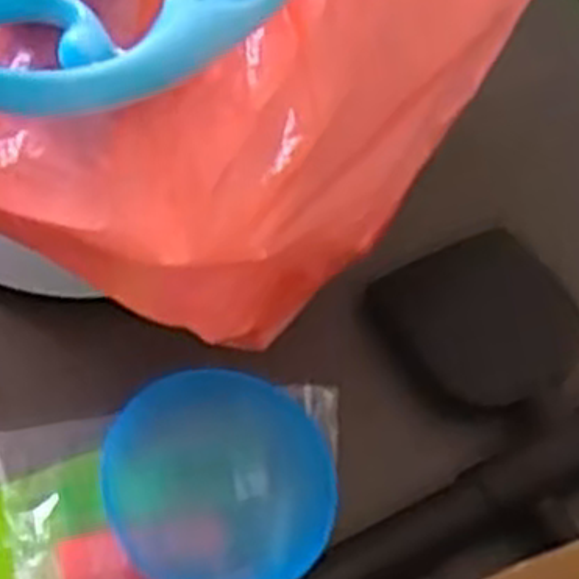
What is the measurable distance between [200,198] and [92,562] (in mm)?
176

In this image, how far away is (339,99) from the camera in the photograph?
0.365 m

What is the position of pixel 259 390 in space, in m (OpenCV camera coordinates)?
(-0.012, 0.039, 0.466)

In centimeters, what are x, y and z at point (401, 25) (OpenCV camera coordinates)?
(3.5, -8.4, 38.1)

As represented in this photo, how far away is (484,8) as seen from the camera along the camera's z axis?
40.5 cm

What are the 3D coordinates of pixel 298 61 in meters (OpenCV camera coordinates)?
(0.003, -0.070, 0.362)

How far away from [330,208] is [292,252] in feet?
0.060

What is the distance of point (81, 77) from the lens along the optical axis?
1.025 ft

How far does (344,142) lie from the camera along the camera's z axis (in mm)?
369

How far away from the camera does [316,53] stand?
0.364 metres

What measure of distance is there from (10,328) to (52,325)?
0.019 metres

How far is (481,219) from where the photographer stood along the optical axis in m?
0.555

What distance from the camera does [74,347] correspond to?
1.625 feet

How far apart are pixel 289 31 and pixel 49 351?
0.651 ft

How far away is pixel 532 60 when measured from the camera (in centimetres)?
59.2

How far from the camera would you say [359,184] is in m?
0.384
